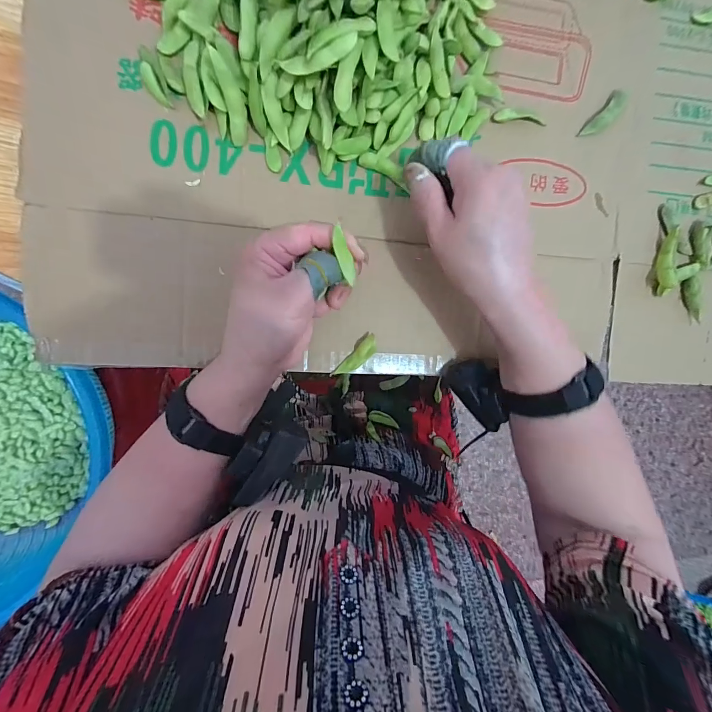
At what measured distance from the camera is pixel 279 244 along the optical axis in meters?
0.234

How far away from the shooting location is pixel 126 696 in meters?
0.168

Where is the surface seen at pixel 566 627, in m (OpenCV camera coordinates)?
(0.150, 0.195, 0.257)

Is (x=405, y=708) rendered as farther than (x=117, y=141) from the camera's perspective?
No

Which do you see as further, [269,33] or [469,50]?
[469,50]

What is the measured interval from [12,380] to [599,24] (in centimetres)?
78.8

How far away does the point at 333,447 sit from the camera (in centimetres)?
43.2

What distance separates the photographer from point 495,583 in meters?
0.234

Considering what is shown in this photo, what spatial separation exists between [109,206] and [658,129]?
1.611 ft

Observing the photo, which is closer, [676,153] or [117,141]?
[117,141]

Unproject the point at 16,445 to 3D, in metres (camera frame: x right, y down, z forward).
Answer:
(-0.429, 0.113, 0.454)

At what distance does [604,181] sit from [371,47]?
0.247m

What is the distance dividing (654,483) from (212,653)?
4.961 feet

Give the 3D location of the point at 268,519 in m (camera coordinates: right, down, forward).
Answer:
(-0.064, 0.119, 0.261)

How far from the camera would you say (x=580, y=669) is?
0.205m

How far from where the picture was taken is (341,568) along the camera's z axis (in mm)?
239

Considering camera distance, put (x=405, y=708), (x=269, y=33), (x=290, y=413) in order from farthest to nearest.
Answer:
1. (x=290, y=413)
2. (x=269, y=33)
3. (x=405, y=708)

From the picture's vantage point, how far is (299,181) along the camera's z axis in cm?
29.6

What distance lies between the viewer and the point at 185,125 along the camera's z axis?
27.7 cm

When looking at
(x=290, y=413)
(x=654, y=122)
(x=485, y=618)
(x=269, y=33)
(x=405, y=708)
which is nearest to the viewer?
(x=405, y=708)

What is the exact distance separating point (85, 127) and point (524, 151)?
0.359 m

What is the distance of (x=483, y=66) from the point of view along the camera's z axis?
12.01 inches

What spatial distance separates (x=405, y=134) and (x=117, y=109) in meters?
0.222
